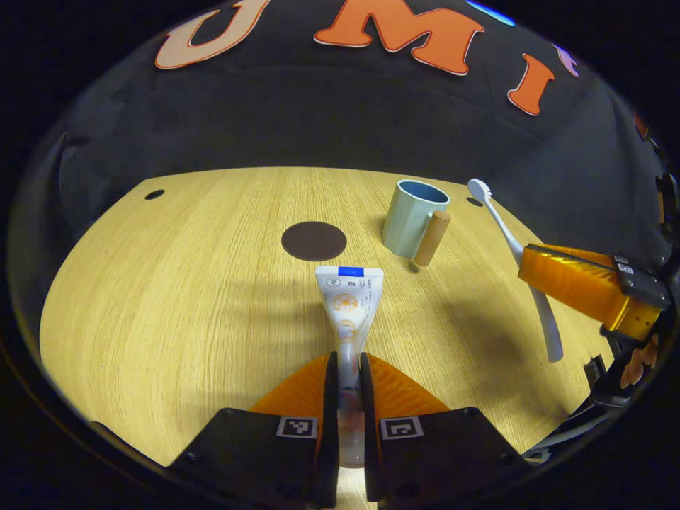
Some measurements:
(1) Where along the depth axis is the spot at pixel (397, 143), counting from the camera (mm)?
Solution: 548 millimetres
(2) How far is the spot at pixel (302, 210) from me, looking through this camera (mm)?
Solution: 409 millimetres
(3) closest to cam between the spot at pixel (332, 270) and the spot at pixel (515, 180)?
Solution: the spot at pixel (332, 270)
